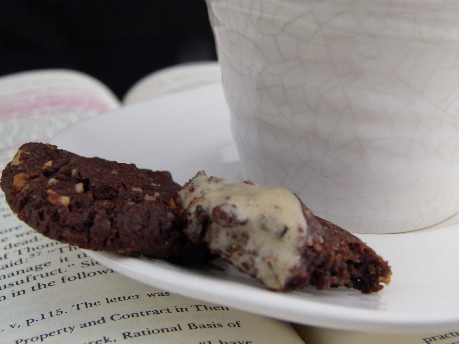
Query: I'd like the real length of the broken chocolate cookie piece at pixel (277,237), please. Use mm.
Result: 60 millimetres
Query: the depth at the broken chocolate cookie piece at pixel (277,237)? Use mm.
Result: 167 millimetres
